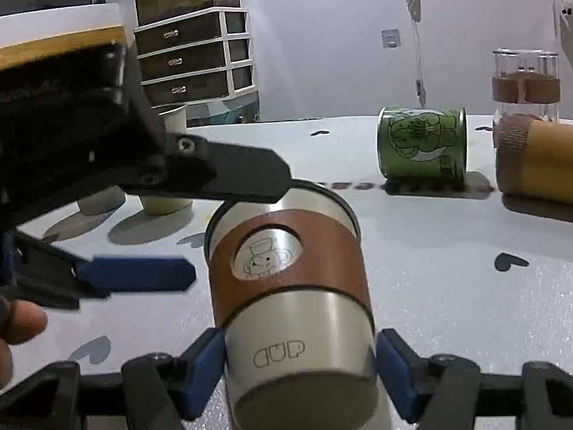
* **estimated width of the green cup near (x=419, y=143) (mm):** 82
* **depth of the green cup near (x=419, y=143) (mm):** 377
